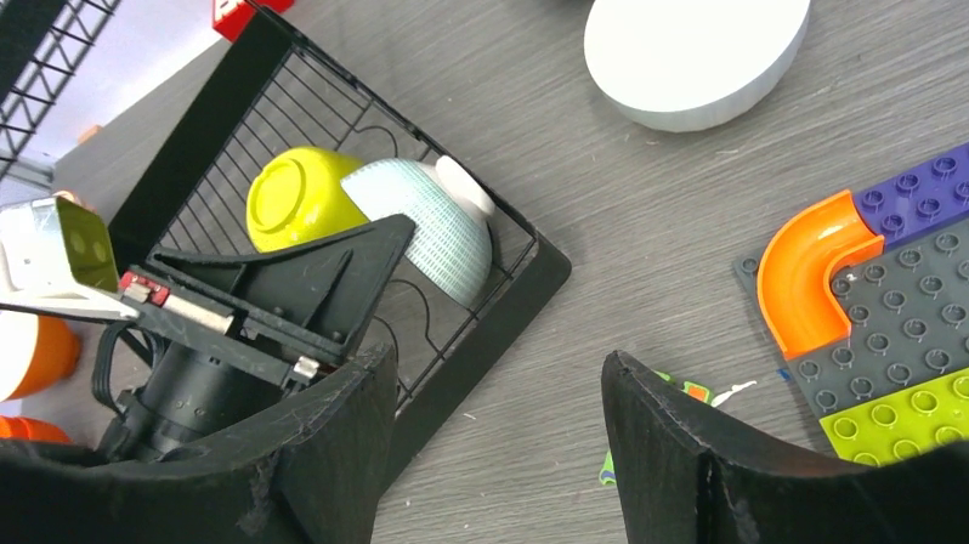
The toy block plate near (923, 316) sideways from the fingers: how far?
0.192 metres right
Approach-axis distance from fingertips to the toy block plate near (923, 316), please.
around 0.063 metres
